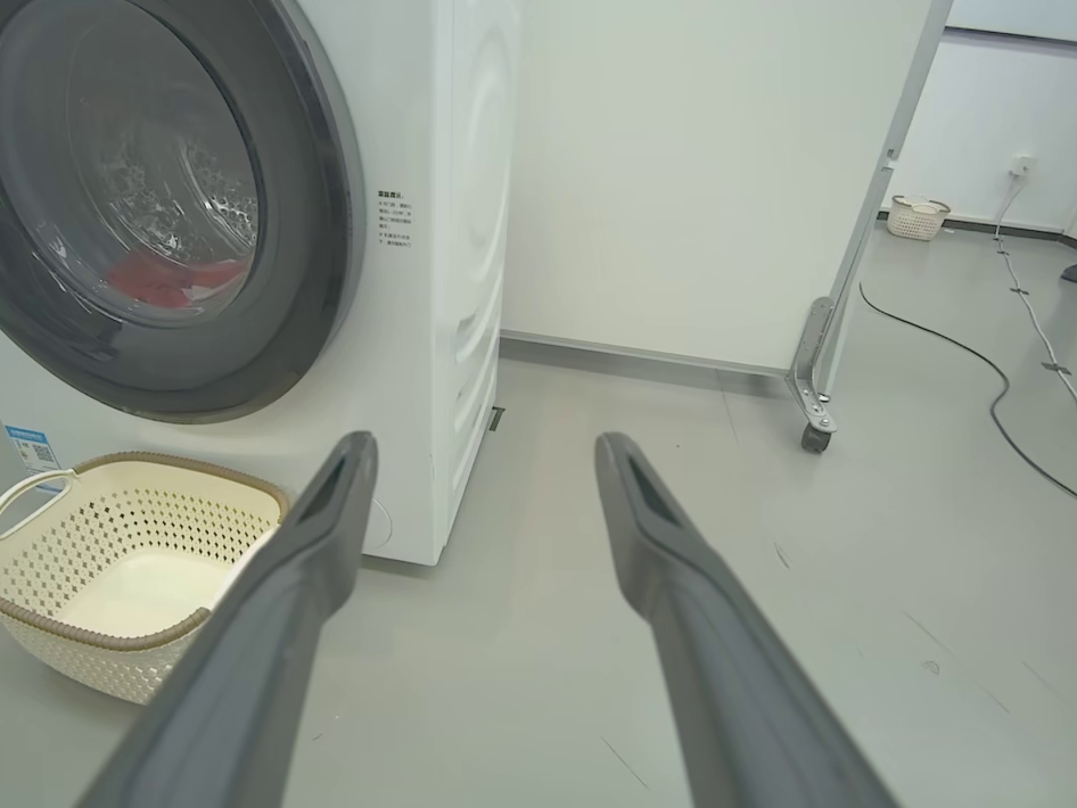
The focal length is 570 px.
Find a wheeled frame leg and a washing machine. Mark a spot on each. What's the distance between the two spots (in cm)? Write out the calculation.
Wheeled frame leg: at (821, 428), depth ≈ 95.7 cm
Washing machine: at (204, 161), depth ≈ 52.6 cm
Difference in the image plane ≈ 88.4 cm
Depth difference = 95.7 - 52.6 = 43.1 cm
Total distance = sqrt(difference in the image plane^2 + depth difference^2) = sqrt(88.4^2 + 43.1^2) = 98.3 cm
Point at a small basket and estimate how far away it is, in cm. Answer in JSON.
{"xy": [103, 578], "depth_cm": 65.6}
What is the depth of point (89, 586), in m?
0.64
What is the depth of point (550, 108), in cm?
89.8
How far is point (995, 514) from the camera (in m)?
0.87
